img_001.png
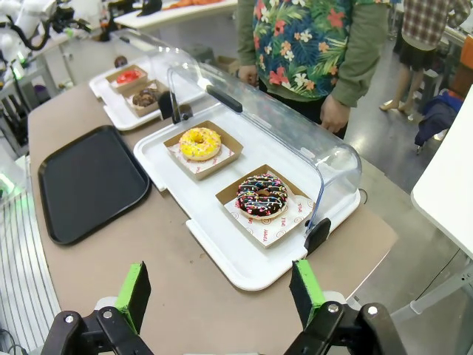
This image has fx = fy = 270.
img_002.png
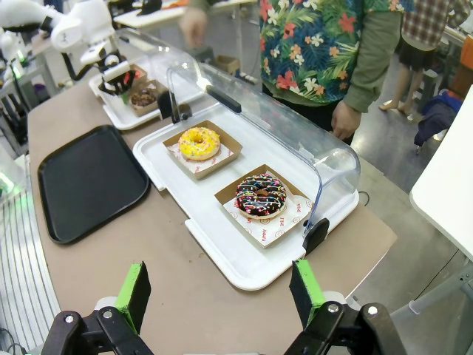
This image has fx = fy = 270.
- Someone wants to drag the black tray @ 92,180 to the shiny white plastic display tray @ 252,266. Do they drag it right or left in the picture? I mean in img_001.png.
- right
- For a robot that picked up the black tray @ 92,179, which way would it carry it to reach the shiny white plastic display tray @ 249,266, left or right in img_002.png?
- right
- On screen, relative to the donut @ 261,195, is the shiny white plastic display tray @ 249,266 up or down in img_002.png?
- down
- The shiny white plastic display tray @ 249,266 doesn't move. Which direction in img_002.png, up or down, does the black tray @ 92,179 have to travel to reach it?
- down
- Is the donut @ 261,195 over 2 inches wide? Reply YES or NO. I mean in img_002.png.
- YES
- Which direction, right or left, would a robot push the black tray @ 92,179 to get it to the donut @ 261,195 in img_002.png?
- right
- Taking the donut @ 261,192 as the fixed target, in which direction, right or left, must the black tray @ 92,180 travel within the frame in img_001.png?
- right
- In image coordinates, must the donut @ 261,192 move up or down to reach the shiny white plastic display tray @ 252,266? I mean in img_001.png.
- down
